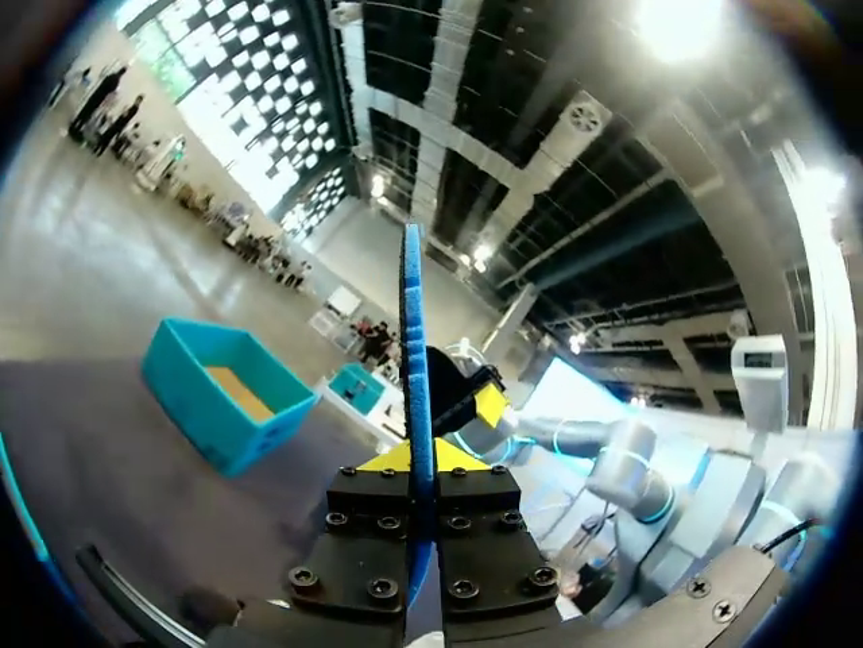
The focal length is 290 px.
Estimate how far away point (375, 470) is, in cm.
8.7
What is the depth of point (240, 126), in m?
3.987
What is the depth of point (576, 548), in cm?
205.5
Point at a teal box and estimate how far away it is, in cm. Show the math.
Location: (352, 384)
Edges: (340, 372), (377, 403)
Apparent span = sqrt((377 - 340)**2 + (403 - 372)**2) = 48 px
Real span ~ 28.2 cm
Distance from the camera = focal length * real span / apparent span = 290 * 28.2 / 48 = 170.4 cm
